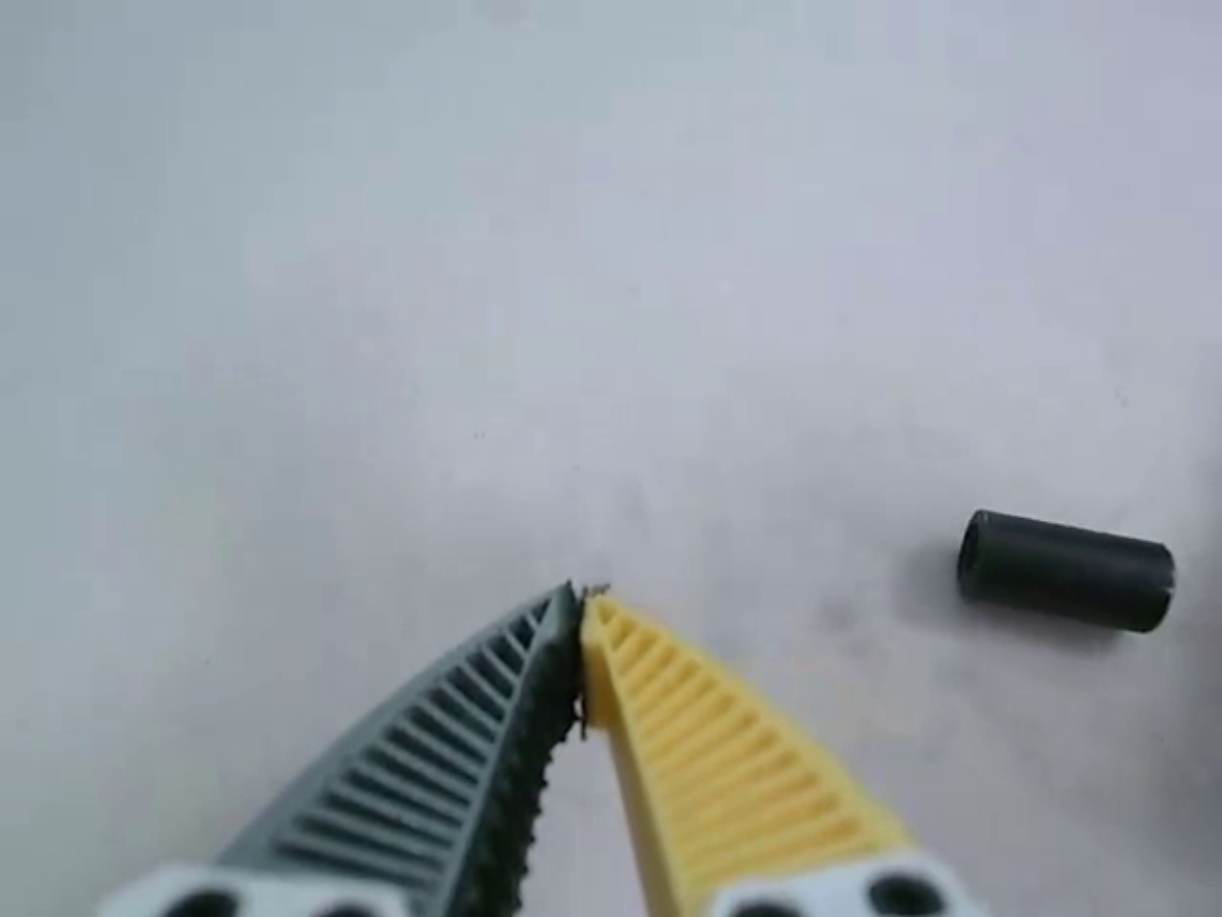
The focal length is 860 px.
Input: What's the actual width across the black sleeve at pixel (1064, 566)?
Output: 0.017m
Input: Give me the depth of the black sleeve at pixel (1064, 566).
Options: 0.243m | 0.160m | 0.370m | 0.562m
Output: 0.160m
